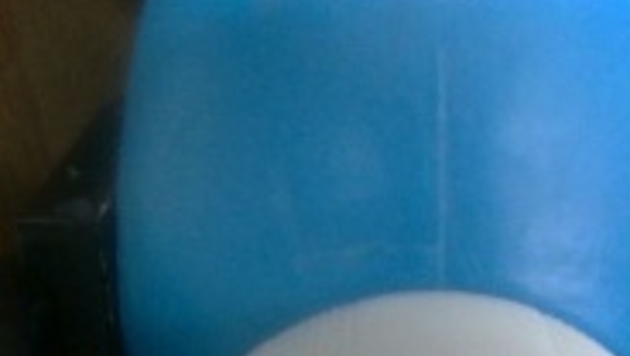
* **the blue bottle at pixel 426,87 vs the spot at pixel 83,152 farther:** the spot at pixel 83,152
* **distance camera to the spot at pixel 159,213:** 7.2 centimetres
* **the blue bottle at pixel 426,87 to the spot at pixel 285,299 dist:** 2.3 centimetres
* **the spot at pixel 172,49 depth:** 7.2 centimetres
